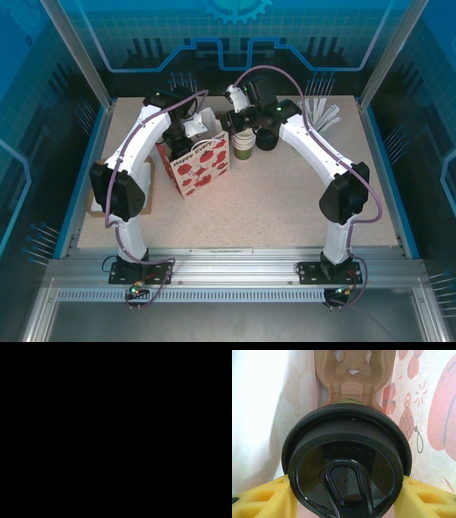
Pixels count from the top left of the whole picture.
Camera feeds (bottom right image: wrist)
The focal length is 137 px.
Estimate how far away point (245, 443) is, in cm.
7.0
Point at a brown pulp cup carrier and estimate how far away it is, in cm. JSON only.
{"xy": [352, 371], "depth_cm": 22.2}
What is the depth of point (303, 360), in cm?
14.7
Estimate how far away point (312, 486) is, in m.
0.084
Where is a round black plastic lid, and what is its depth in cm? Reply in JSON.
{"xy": [345, 466], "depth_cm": 7.8}
